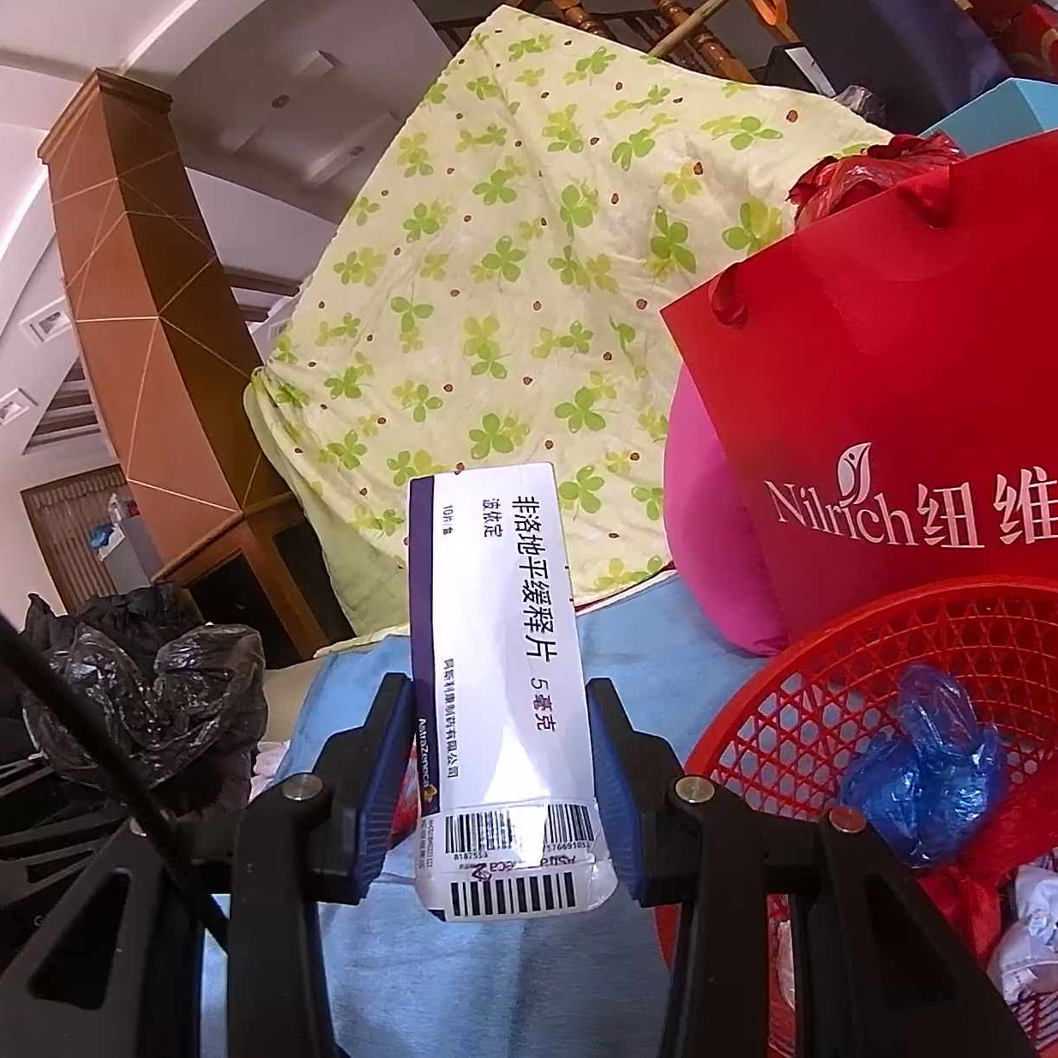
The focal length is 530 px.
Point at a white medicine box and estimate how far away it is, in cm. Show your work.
Position in the image: (496, 630)
Edge pixels: (418, 698), (583, 686)
Apparent size = sqrt((583 - 418)^2 + (698 - 686)^2) = 165 px
Real size ≈ 3.7 cm
Distance = focal length * real size / apparent size = 530 * 3.7 / 165 = 11.9 cm
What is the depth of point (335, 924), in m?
0.366
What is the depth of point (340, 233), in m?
1.138
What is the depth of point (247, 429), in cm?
126.8
